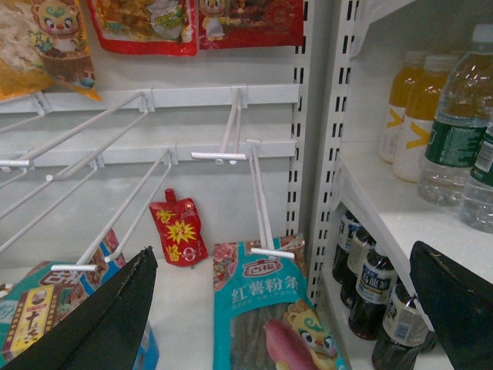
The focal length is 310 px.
Q1. Quick one: fingertip distance to the teal snack bag at (269, 327)? Reply in plain English.
A1. About 426 millimeters straight-line.

